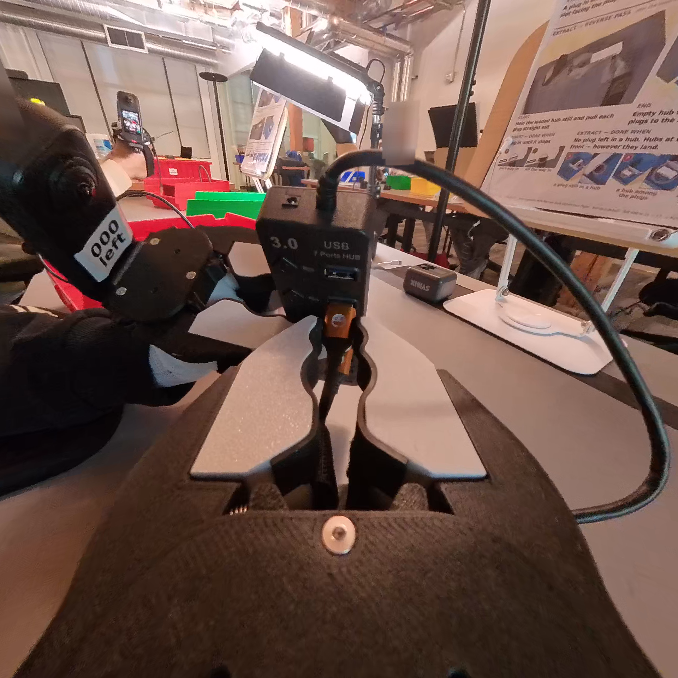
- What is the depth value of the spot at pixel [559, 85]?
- 35.3 cm
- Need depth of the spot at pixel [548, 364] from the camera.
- 36.2 cm
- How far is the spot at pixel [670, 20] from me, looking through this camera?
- 28.0 cm
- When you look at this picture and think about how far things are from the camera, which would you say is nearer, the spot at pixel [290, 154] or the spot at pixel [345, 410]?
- The spot at pixel [345, 410]
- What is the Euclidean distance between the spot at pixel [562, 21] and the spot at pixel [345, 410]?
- 54.0 cm
